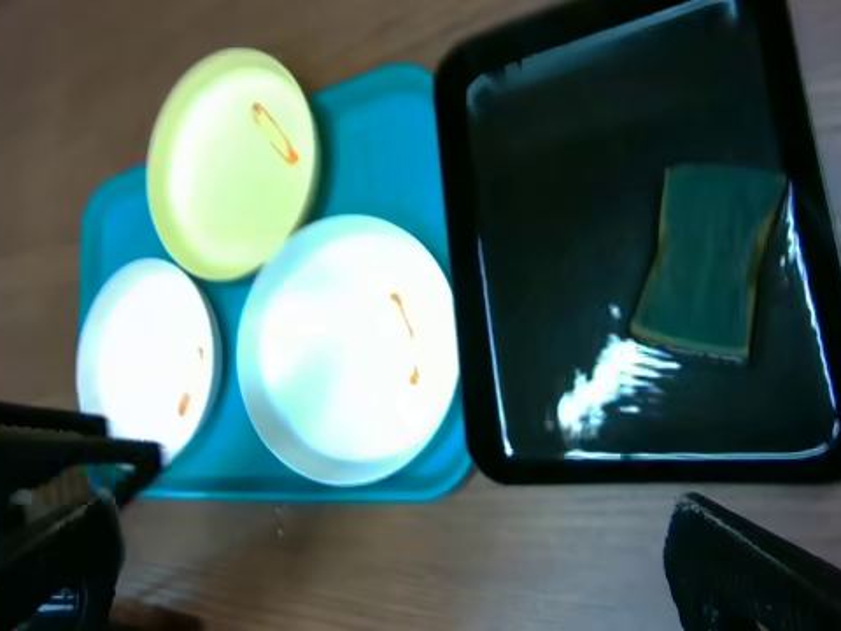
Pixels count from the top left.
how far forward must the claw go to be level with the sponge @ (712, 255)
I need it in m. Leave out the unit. 0.205
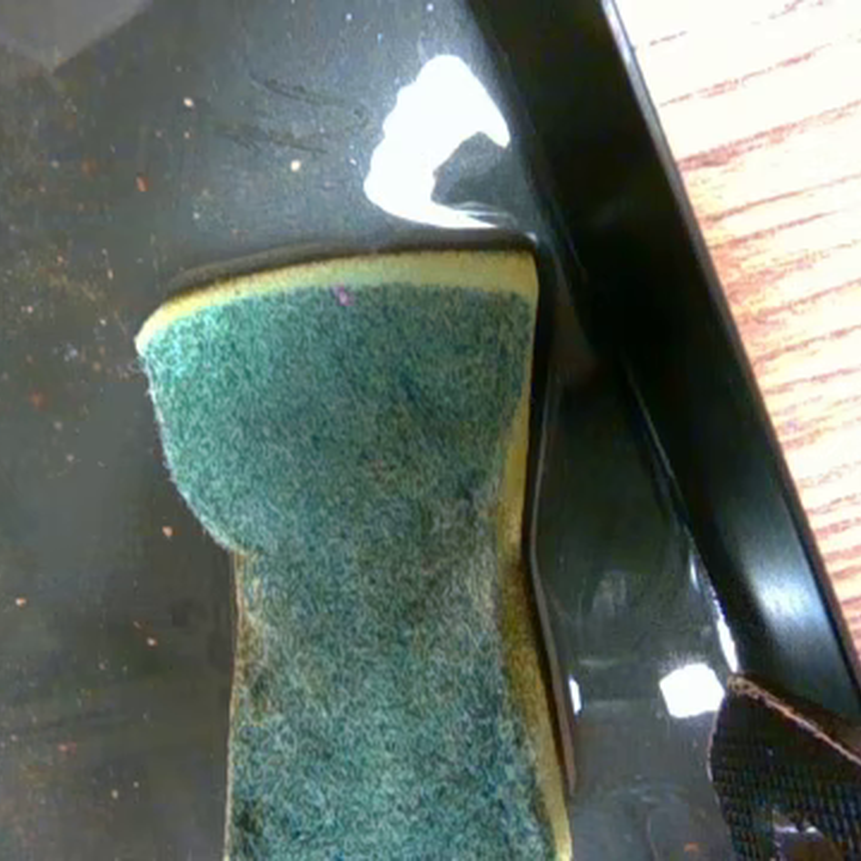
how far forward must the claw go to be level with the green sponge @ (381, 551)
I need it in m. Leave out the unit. 0.018
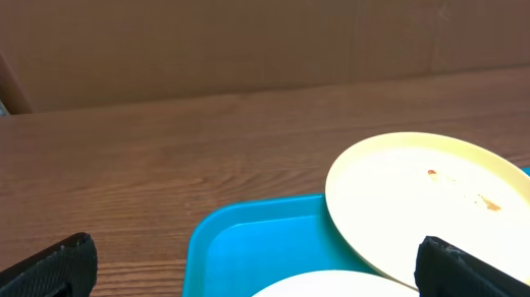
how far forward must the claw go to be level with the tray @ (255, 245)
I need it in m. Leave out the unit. 0.157
